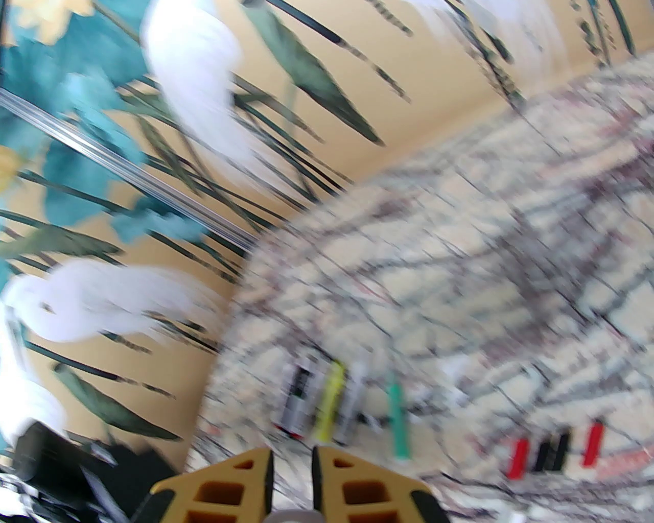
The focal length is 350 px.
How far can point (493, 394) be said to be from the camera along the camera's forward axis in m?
0.279

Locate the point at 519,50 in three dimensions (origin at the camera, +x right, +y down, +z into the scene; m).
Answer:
(0.332, -0.317, 0.338)

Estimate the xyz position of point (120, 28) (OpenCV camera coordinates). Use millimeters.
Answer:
(-321, -434, 446)

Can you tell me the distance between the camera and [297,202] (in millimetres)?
811

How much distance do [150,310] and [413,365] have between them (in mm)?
644

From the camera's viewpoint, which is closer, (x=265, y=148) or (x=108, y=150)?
(x=265, y=148)

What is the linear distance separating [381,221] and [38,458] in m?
0.554

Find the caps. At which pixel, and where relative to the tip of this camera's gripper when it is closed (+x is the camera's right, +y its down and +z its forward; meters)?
(554, 454), offset (0.223, 0.116, 0.100)

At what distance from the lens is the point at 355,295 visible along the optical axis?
0.520m

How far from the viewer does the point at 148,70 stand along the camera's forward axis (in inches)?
21.06

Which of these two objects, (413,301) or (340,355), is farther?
(340,355)

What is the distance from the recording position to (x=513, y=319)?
0.299 m

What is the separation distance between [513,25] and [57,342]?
3.419ft

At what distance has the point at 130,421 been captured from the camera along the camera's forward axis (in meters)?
0.678

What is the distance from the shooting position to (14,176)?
0.612 m

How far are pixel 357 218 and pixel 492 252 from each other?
11.43 inches

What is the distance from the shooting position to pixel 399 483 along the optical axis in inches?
2.40

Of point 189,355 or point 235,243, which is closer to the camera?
point 189,355
